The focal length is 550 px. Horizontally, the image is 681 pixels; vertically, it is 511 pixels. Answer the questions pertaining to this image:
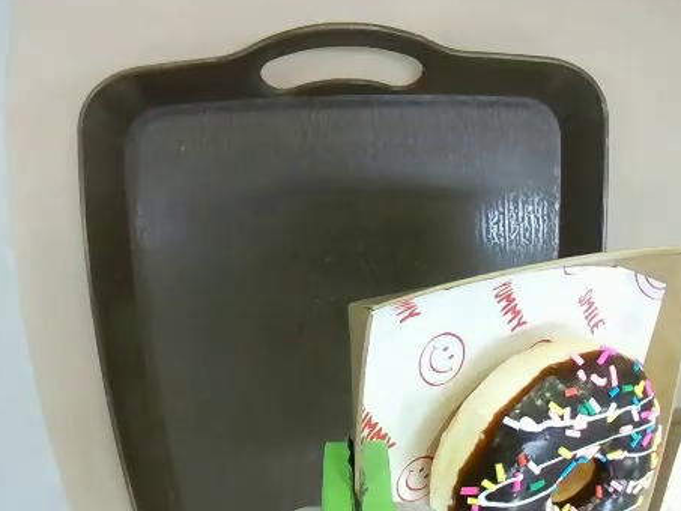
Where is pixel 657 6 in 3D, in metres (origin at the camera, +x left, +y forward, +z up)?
(-0.204, 0.292, 0.170)

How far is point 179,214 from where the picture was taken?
0.999ft

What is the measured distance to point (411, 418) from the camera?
15.2 cm

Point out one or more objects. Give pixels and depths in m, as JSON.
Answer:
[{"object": "dark brown tray", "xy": [319, 233], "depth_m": 0.308}, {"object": "paper-lined cardboard box", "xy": [543, 311], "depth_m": 0.157}]

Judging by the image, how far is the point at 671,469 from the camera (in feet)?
1.024

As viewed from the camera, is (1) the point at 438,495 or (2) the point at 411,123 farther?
(2) the point at 411,123

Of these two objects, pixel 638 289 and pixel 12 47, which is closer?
pixel 638 289

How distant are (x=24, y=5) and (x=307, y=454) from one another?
1.129 ft

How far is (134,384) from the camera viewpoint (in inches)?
12.35

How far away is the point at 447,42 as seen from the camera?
0.969 ft

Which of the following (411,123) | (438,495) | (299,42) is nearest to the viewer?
(438,495)

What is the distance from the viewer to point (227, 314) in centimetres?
31.4

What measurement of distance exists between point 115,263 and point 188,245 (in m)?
0.045

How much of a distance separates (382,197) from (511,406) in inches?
7.13

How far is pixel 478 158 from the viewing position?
0.303 metres

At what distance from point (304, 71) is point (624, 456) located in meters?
0.246

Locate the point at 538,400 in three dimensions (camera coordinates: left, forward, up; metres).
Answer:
(-0.056, 0.143, -0.040)

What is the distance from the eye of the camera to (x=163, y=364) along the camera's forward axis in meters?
0.317
